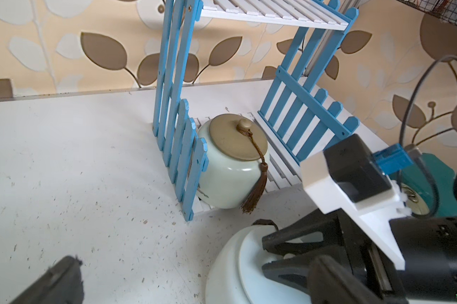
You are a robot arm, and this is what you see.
Operator: How far left or right should I steer the arm to line up with the cream canister near 229,175 in cm? Format: JSON Use signs: + is right.
Robot: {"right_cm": 4.7}
Operator: After going 50 centimeters forward, am I still short of the cream canister near 229,175? Format: JSON
Robot: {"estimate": false}
